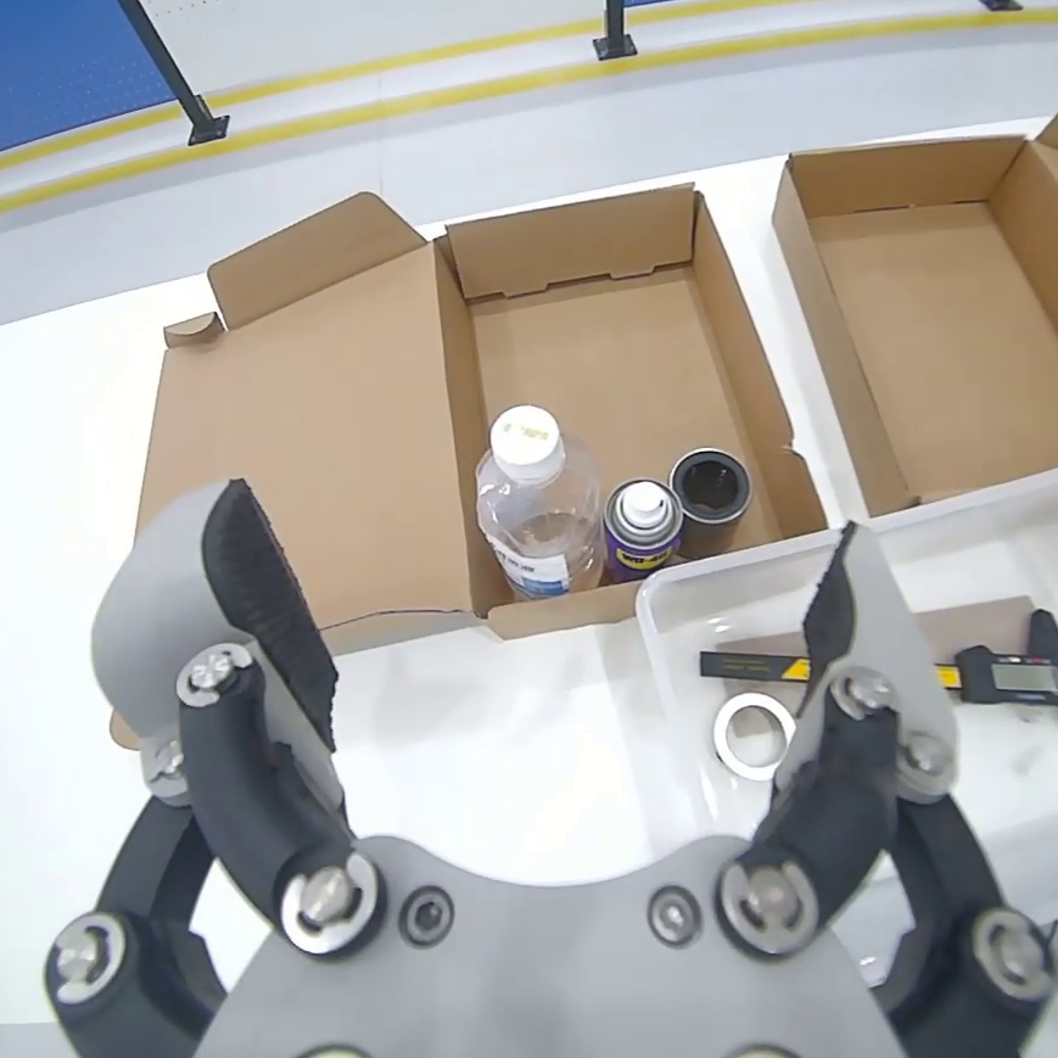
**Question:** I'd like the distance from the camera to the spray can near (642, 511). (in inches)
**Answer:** Roughly 12in.

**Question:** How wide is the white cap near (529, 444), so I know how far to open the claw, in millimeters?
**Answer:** Roughly 31mm.

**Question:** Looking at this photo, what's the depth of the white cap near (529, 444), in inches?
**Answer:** Roughly 10in.

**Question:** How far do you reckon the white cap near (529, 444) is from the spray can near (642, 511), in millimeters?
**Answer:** Roughly 88mm.

